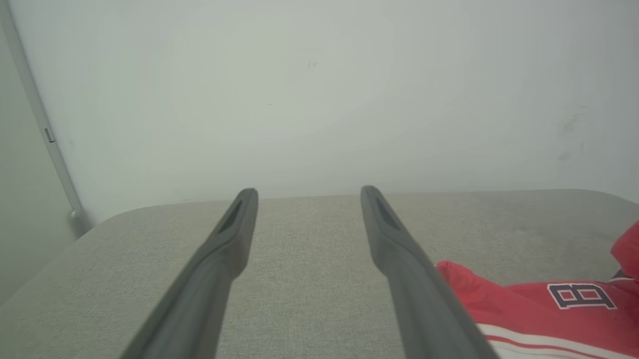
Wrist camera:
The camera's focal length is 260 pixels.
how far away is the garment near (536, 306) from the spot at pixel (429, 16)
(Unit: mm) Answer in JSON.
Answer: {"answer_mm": 605}
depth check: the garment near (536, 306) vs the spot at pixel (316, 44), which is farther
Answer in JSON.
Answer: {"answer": "spot at pixel (316, 44)"}
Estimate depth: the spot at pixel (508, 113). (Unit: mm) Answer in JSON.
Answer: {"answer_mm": 687}
